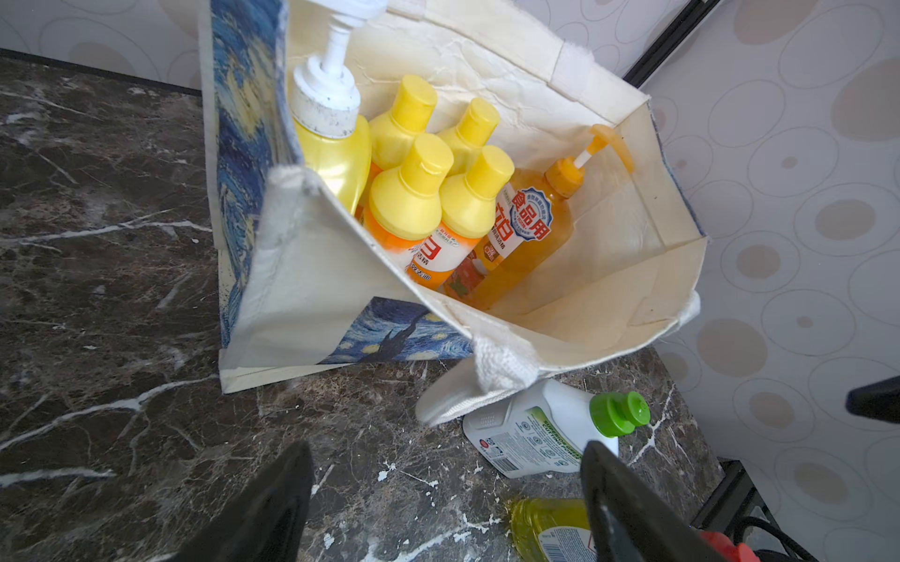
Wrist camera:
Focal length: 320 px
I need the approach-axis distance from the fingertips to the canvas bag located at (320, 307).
~7.6 centimeters
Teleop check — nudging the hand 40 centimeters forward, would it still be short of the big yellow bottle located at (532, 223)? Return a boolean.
false
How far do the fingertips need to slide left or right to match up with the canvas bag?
left by 6.5 centimeters
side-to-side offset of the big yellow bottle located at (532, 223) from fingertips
right by 8.9 centimeters
